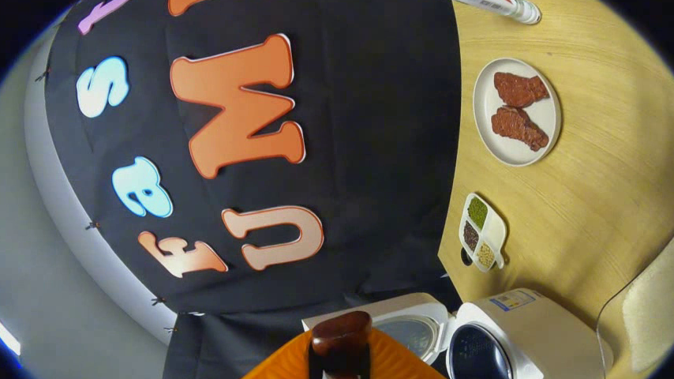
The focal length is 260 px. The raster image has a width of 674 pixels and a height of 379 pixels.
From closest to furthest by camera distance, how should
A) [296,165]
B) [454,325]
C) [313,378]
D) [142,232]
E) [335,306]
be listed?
1. [313,378]
2. [454,325]
3. [296,165]
4. [142,232]
5. [335,306]

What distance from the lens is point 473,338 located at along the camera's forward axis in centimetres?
30.2

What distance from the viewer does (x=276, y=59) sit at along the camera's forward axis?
51.3 centimetres

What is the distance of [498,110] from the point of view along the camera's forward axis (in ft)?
1.27

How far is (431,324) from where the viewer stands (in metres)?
0.33

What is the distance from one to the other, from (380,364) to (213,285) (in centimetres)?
107.7

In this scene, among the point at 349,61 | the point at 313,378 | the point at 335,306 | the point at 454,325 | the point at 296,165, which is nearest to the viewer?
the point at 313,378

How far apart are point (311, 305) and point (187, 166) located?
79.4 centimetres

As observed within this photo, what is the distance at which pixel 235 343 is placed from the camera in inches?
33.63

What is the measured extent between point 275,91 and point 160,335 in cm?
181.9

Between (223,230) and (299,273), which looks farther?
(299,273)

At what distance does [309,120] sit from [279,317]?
0.91 meters

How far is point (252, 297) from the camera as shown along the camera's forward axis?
0.95 meters

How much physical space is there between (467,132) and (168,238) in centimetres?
103.3

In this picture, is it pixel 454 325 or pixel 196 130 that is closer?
pixel 454 325

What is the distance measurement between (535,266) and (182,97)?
88.4 cm

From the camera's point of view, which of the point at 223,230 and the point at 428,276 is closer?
the point at 223,230

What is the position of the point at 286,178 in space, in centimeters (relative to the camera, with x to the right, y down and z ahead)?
(-13.8, -3.7, 69.4)

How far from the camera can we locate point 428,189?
760 millimetres

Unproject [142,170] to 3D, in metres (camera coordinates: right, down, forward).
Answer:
(-0.607, -0.087, 0.626)

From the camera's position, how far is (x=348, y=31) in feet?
1.61

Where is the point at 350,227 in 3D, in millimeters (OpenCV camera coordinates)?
(43, 141, 822)

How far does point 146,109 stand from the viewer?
525mm
